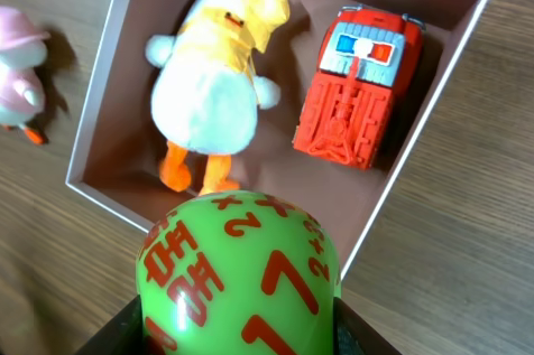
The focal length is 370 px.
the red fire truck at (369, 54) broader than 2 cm Yes.
